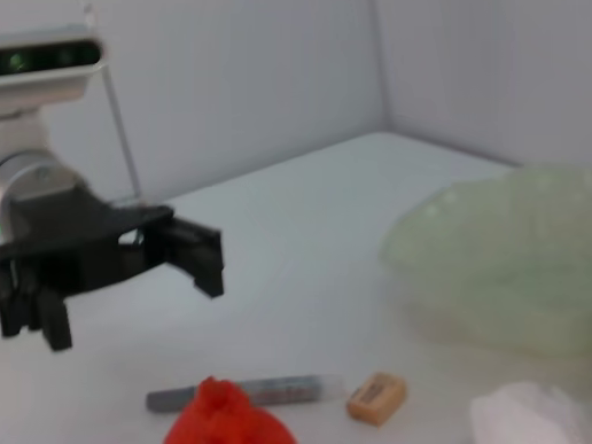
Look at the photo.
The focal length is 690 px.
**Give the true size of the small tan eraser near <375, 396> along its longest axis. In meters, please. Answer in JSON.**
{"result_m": 0.036}

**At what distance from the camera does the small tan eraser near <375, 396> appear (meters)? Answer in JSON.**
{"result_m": 0.405}

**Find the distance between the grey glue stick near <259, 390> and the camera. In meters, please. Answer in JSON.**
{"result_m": 0.437}

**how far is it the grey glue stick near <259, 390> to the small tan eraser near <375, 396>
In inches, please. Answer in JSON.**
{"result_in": 2.9}

